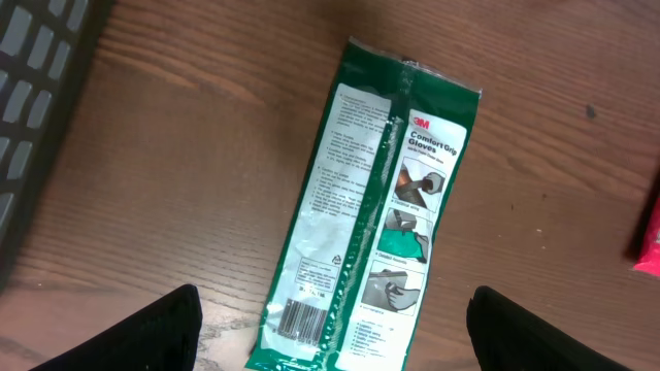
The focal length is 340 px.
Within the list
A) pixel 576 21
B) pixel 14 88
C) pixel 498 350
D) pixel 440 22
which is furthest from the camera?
pixel 576 21

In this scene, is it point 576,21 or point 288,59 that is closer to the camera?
point 288,59

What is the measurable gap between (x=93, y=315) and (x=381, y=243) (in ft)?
0.808

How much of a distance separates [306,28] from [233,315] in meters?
0.266

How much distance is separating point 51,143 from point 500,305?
31.6 centimetres

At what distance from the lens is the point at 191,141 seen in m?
0.288

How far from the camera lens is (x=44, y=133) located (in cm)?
23.8

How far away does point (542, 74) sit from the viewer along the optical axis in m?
0.343

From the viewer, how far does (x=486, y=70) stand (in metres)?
0.333

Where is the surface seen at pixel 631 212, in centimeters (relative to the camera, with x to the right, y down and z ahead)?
(31.8, 2.9, 35.4)

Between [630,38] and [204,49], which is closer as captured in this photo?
[204,49]

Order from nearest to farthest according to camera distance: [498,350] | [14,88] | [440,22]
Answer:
[498,350] < [14,88] < [440,22]

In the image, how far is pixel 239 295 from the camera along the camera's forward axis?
0.953 ft

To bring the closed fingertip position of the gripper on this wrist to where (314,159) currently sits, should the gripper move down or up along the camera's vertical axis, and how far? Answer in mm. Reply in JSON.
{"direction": "up", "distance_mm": 57}

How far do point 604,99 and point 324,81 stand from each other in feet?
0.988

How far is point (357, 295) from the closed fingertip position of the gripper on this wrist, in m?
0.204

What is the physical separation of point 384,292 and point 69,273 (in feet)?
0.857

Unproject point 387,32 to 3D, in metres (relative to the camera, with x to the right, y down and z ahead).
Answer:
(0.051, -0.146, 0.319)

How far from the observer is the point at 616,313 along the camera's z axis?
34.7 centimetres

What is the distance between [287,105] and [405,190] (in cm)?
13.0

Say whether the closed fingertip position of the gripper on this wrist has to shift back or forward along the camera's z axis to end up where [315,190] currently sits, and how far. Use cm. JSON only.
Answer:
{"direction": "forward", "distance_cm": 19.7}

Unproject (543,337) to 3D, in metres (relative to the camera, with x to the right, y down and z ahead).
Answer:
(0.040, 0.029, 0.063)

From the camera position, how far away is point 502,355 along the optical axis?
7.9 cm

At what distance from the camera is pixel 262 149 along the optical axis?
0.297m

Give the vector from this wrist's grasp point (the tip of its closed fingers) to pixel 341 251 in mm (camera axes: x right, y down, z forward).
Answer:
(8, 24, 196)

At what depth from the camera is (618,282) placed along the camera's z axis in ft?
1.143

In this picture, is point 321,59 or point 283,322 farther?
point 321,59
